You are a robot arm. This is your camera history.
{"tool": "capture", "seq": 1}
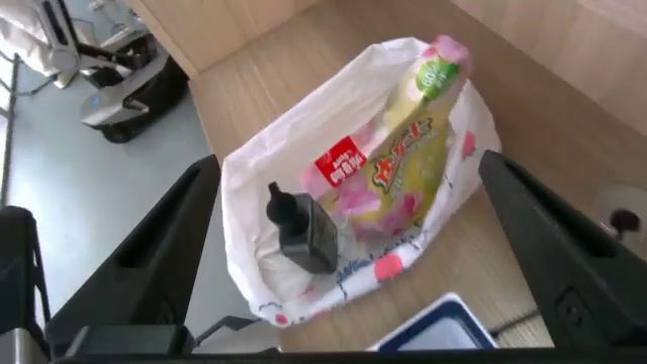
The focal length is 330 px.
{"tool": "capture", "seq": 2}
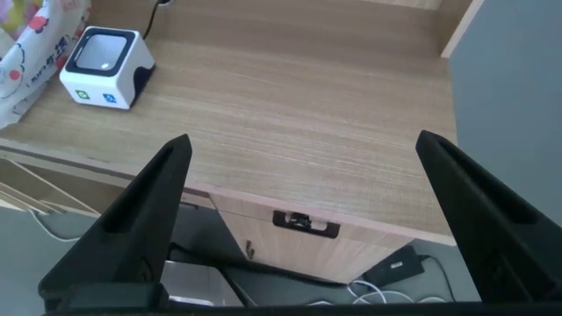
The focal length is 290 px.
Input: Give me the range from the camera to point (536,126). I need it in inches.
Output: It's about 53.7 inches away.
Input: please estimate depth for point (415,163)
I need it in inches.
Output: About 16.2 inches from the camera.
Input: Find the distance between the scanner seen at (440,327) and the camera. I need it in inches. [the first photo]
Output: The depth is 11.6 inches.
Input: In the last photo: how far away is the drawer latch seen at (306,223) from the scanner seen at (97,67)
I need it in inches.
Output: The distance is about 15.4 inches.
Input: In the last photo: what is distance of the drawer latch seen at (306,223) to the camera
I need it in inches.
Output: Depth: 16.8 inches.
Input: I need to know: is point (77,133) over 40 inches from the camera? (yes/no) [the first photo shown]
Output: yes
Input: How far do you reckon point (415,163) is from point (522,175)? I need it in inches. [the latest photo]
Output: 46.7 inches or so.
